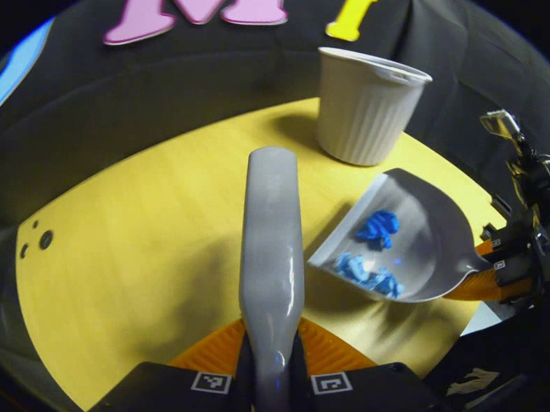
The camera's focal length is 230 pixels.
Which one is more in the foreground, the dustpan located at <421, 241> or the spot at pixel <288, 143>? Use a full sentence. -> Looking at the dustpan located at <421, 241> and the spot at pixel <288, 143>, the camera sits closer to the dustpan located at <421, 241>.
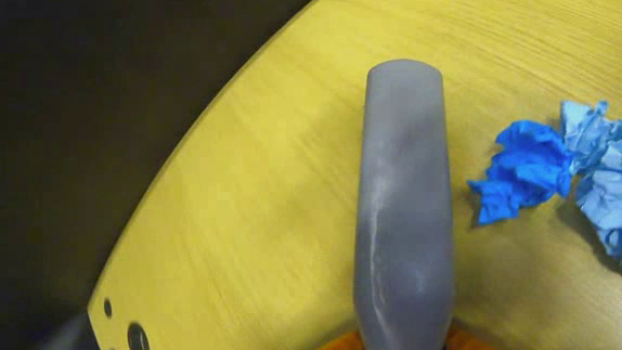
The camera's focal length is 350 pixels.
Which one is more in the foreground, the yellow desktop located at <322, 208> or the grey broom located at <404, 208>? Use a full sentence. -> Looking at the yellow desktop located at <322, 208> and the grey broom located at <404, 208>, the camera sits closer to the grey broom.
